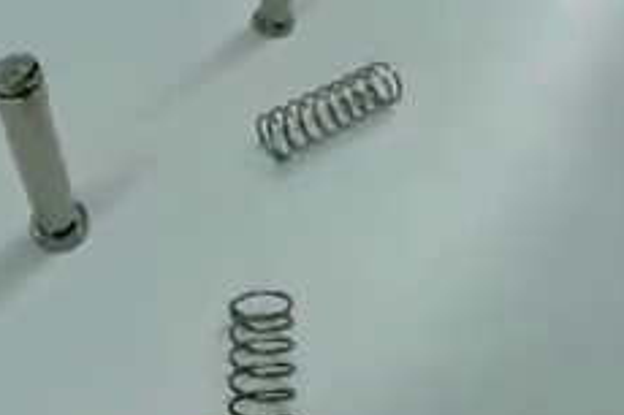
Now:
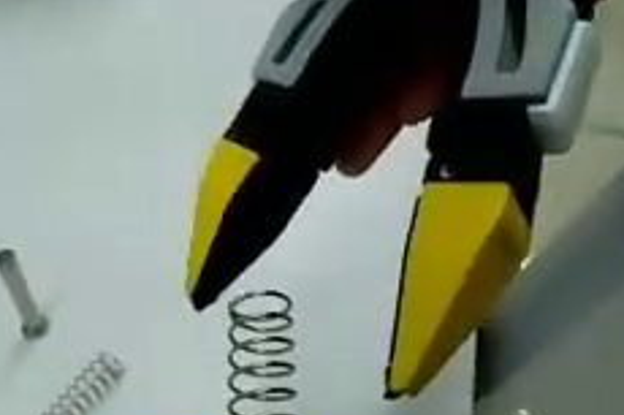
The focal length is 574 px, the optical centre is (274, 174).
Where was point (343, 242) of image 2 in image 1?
out of view
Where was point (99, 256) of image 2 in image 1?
out of view
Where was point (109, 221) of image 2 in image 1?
out of view
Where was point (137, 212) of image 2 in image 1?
out of view
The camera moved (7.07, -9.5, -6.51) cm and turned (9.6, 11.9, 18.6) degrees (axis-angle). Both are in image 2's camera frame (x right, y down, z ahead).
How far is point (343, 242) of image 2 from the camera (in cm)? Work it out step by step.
In image 1: out of view, so can't triangulate
Depth: about 34.2 cm
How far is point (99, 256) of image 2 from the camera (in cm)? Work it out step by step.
In image 1: out of view, so can't triangulate
Depth: about 33.0 cm
